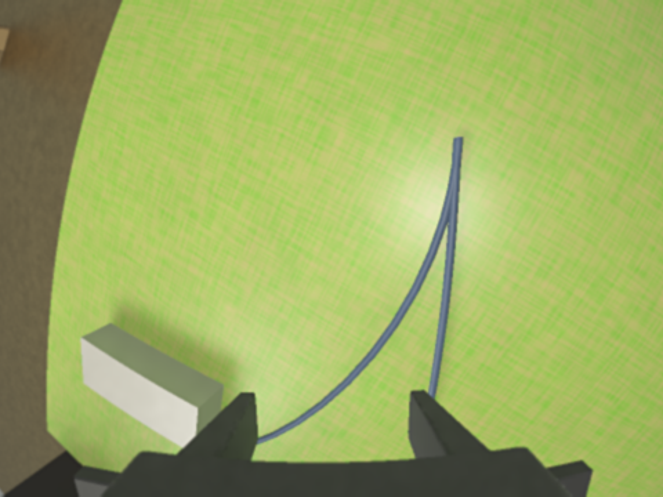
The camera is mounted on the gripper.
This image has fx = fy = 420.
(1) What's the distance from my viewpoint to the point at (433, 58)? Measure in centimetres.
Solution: 22.9 centimeters
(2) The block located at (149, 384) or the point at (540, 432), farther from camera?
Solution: The block located at (149, 384)
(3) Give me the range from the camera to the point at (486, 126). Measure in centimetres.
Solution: 22.8 centimeters
